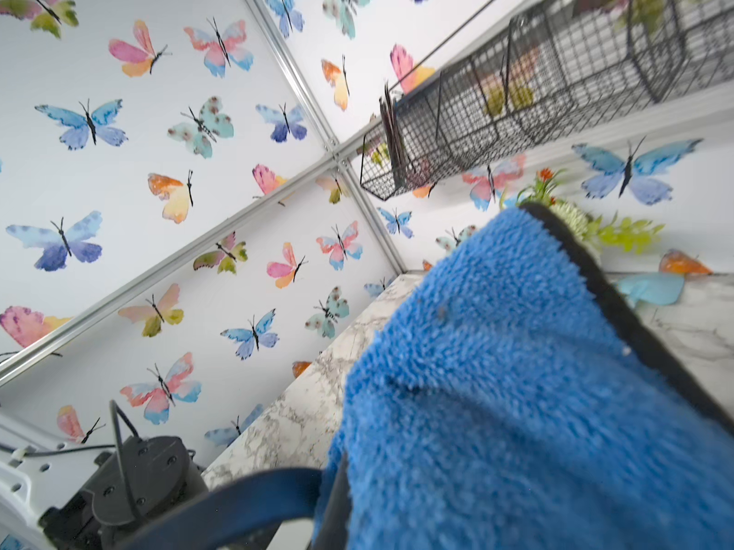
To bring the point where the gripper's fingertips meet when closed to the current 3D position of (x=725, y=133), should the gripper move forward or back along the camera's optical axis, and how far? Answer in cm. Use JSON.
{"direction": "forward", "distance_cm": 25.1}

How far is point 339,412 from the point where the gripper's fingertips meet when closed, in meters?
0.541

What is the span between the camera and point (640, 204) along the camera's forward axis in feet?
1.466

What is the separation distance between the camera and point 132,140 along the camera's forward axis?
2.197 ft

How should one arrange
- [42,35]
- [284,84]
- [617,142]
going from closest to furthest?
[617,142] < [42,35] < [284,84]

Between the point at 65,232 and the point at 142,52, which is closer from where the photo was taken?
the point at 65,232

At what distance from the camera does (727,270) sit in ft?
1.334

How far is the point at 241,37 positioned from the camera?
0.760m

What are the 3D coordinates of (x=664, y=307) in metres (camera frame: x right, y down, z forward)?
(0.397, 0.041, 0.404)

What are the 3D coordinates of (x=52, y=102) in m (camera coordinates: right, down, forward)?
(-0.612, -0.313, 0.606)

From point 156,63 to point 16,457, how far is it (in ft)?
2.406

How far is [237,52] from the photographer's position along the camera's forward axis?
75.8cm

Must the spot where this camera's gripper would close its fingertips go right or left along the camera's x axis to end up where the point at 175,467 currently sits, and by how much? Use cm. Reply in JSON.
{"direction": "left", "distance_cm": 13.7}

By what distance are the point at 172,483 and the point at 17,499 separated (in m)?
0.168

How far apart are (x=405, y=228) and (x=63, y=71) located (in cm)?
80.3

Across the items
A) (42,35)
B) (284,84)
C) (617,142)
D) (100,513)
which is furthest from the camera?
(284,84)

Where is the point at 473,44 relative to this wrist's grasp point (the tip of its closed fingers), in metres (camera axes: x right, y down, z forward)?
(0.153, -0.362, 0.346)

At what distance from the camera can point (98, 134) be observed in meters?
0.641

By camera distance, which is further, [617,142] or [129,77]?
[129,77]

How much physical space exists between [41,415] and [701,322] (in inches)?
41.80

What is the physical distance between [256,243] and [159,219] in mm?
212

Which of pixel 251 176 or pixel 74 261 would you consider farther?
pixel 251 176

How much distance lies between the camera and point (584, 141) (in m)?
0.454

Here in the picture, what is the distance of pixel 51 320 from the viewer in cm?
60.3

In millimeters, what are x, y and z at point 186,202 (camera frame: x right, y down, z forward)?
(-420, -157, 720)

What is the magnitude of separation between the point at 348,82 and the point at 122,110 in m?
0.490

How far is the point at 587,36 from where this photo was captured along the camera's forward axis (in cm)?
36.7
